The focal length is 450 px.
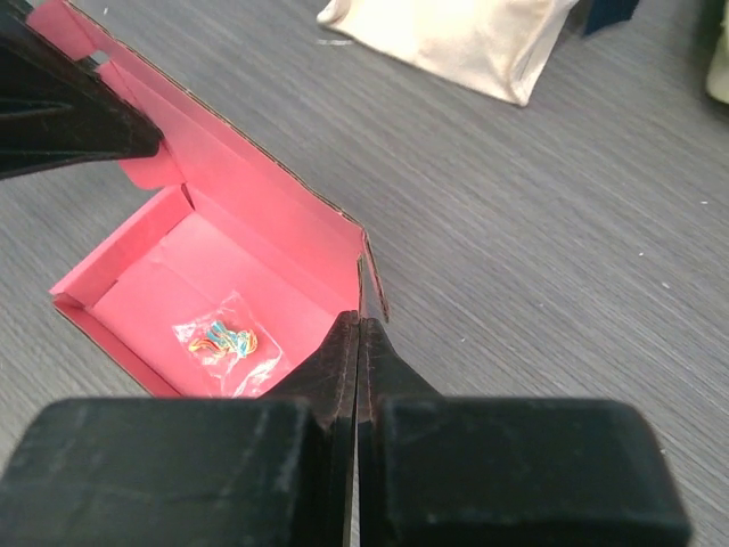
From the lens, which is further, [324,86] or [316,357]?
[324,86]

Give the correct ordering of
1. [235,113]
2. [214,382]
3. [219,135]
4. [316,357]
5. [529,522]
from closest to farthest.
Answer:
[529,522]
[316,357]
[219,135]
[214,382]
[235,113]

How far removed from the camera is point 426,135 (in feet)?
0.910

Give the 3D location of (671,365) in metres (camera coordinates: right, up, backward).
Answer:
(0.164, -0.049, -0.236)

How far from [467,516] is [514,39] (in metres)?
0.282

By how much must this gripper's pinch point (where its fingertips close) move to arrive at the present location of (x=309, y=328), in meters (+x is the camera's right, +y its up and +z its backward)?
(-0.026, -0.010, -0.077)

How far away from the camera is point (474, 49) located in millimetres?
264

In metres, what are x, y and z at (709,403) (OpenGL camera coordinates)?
(0.179, -0.068, -0.230)

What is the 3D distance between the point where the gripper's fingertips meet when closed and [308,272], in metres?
0.073

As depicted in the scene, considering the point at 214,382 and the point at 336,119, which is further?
the point at 336,119

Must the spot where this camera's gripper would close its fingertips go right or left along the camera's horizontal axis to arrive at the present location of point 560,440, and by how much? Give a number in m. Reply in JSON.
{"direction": "right", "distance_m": 0.018}

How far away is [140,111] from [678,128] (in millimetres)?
312

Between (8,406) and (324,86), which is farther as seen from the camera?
(324,86)

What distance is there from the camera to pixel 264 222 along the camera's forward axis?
20.0 cm

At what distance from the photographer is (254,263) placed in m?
0.236

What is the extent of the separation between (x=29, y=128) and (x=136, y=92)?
0.125 feet

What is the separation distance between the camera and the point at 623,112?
0.287 metres

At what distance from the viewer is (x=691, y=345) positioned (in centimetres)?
24.0

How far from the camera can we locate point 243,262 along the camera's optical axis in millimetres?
237

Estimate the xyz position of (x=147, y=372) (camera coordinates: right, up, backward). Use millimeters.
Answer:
(-107, -49, -217)

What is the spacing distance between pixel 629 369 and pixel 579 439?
0.240 meters

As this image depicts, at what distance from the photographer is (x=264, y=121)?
27.7cm

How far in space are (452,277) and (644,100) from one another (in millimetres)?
183

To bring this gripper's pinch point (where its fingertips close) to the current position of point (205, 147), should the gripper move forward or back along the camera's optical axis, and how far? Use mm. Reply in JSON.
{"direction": "forward", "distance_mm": 24}

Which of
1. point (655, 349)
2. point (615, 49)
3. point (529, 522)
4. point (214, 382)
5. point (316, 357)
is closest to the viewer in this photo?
point (529, 522)

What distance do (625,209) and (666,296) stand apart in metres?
0.056

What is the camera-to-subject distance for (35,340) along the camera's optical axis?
231 millimetres
